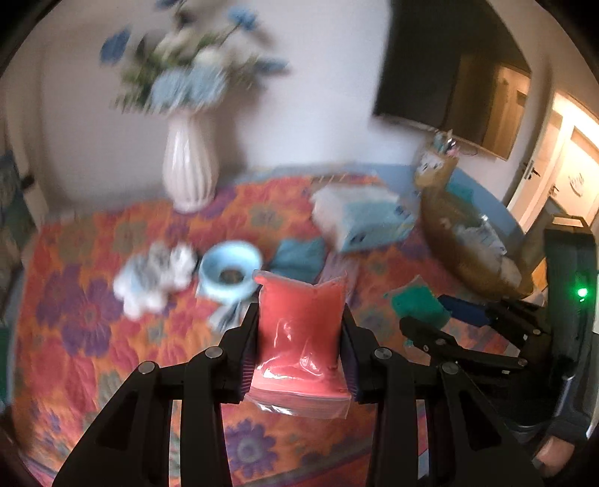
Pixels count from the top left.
[request] Please determine whether the light blue bowl at (230, 270) is closer to the camera than the green pouch at (419, 304).
[reply] no
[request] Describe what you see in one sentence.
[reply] My black gripper holds a clear bag with something pinkish-red inside above a table with a colourful floral cloth, a soft toy, a light blue round item, a packet and a white vase of flowers, while another black gripper on the right holds something green.
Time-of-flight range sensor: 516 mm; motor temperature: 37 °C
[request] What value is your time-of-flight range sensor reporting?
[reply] 516 mm
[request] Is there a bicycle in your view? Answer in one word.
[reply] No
[request] The white plush toy at (154, 277) or pixel (281, 85), which one's closer?
[reply] the white plush toy at (154, 277)
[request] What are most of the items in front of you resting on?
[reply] A table with a floral cloth
